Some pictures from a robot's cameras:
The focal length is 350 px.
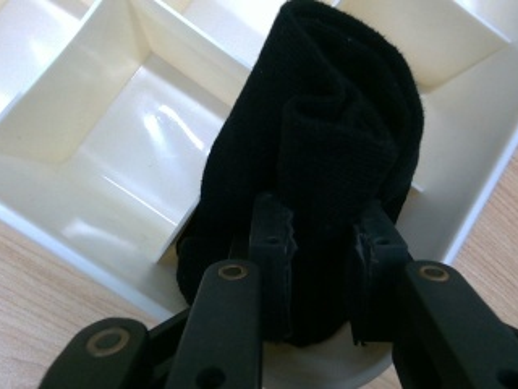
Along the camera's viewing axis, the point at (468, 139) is 10.4 cm out.
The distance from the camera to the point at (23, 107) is 10.5 cm.
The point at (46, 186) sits 10.8 cm from the camera.
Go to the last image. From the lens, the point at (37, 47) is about 14.9 cm away.
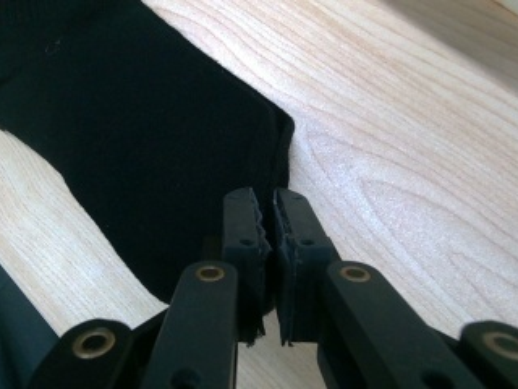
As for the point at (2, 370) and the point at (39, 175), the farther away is the point at (2, 370).
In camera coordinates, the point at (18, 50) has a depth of 16.2 cm.
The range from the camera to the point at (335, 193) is 14.0 cm.
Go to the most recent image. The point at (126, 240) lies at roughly 13.9 cm from the camera.
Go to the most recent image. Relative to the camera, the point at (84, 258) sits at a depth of 14.8 cm.
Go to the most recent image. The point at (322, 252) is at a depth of 7.4 cm.
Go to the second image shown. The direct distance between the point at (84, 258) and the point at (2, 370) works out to 11.6 cm.
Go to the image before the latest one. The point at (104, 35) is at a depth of 11.6 cm.
